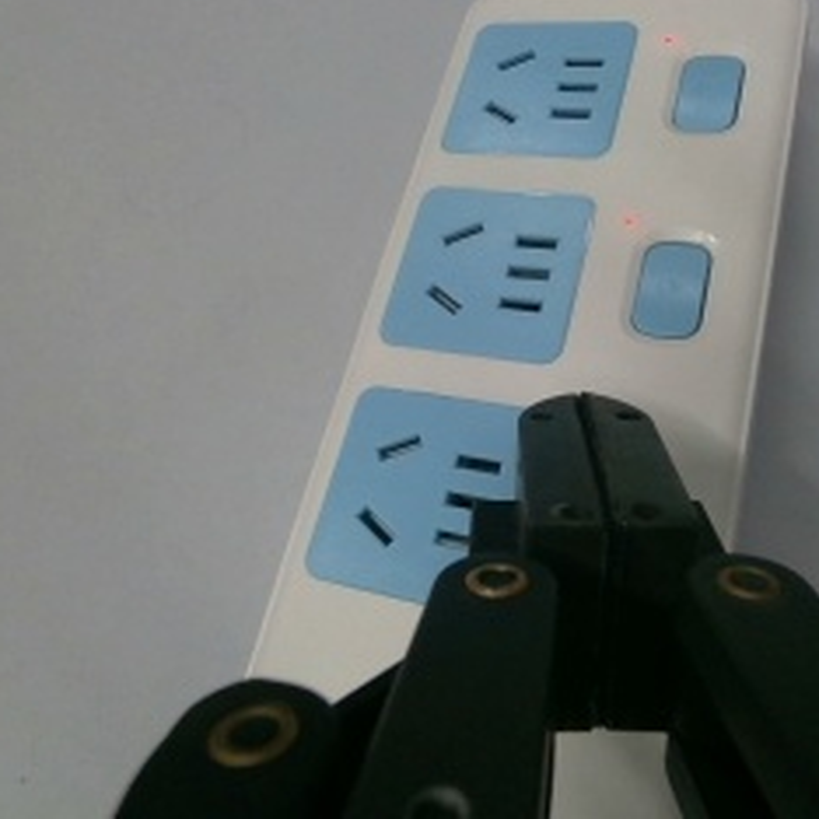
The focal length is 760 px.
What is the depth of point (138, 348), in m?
0.191
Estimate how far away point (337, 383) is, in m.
0.172
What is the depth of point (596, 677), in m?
0.076
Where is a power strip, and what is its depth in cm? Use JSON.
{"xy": [575, 267], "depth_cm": 13.2}
